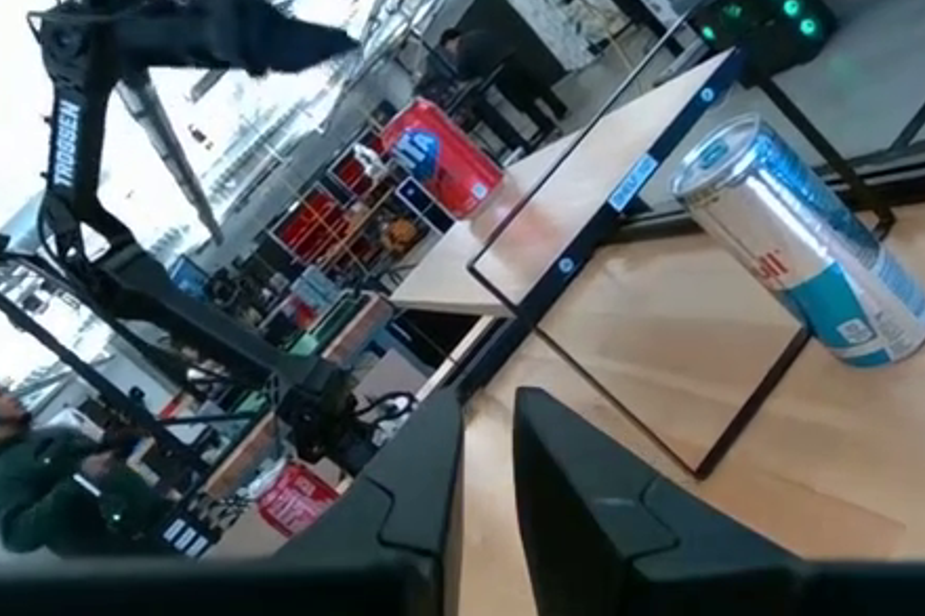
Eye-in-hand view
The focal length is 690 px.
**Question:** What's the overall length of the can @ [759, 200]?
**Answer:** 141 millimetres.

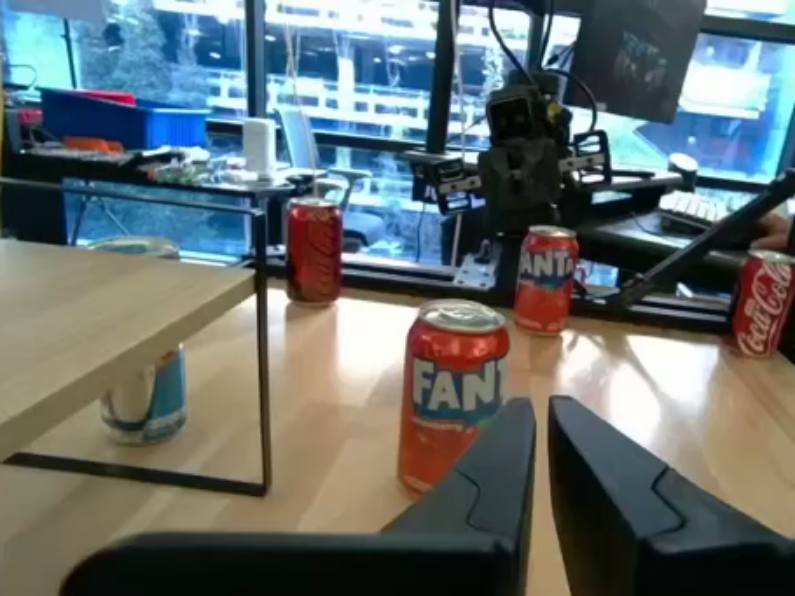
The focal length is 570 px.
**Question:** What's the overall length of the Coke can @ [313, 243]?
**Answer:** 125 millimetres.

